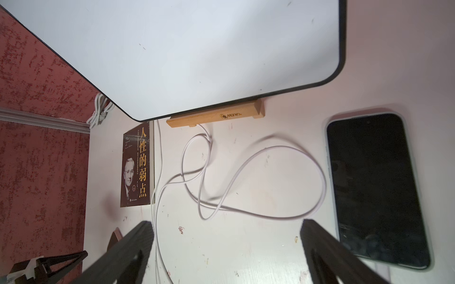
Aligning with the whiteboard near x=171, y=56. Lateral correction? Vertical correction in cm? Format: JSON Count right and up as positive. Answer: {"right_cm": -7.4, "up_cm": 8.5}
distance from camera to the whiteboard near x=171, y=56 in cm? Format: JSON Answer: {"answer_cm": 21.5}
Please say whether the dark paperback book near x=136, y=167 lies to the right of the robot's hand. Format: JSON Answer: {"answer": false}
